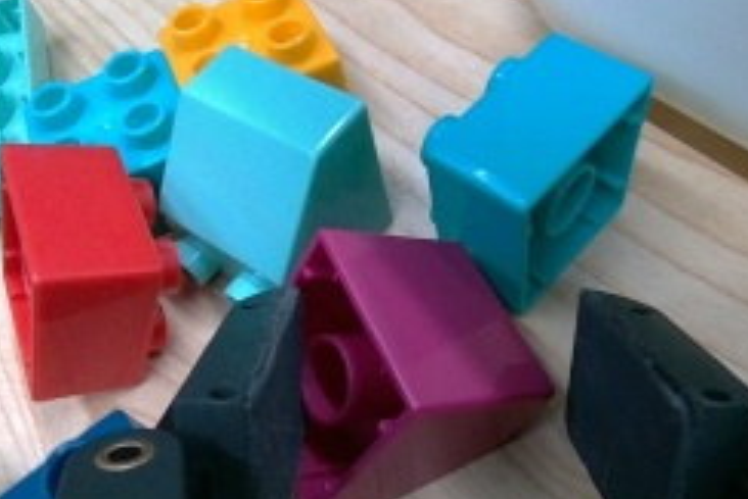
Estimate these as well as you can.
The photo places the orange brick at (249, 26) at a depth of 5 inches.
From the viewpoint of this photo, the blue-teal square brick at (541, 163) is 4 inches away.
Comparing the pale teal sloped brick at (265, 163) and the magenta sloped brick at (412, 359), the more distant object is the pale teal sloped brick.
Measured from the camera, the red brick at (75, 267) is 4 inches away.
The blue-teal square brick at (541, 163) and the red brick at (75, 267) sit about 3 inches from each other.
